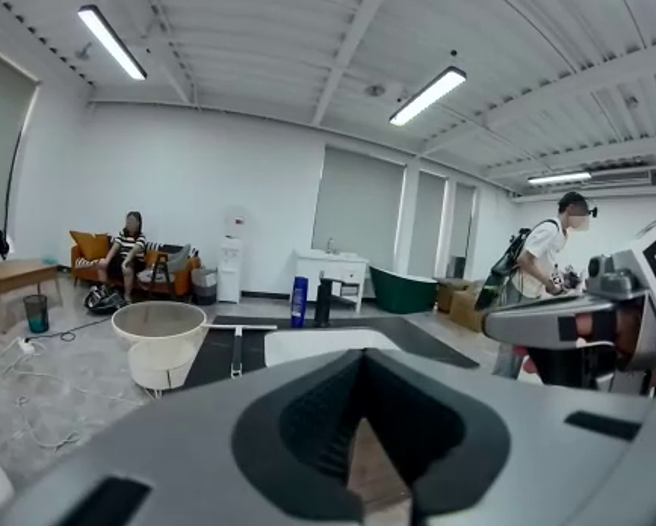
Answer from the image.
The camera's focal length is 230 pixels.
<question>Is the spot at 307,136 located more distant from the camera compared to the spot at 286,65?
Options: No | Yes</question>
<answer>Yes</answer>
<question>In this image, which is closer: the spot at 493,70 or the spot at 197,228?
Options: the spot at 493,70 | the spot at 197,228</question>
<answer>the spot at 493,70</answer>
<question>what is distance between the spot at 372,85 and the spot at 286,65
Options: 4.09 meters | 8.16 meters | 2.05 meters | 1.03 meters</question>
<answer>1.03 meters</answer>
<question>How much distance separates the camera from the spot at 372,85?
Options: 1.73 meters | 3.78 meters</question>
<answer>1.73 meters</answer>
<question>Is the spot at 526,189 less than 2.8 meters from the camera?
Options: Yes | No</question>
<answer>No</answer>
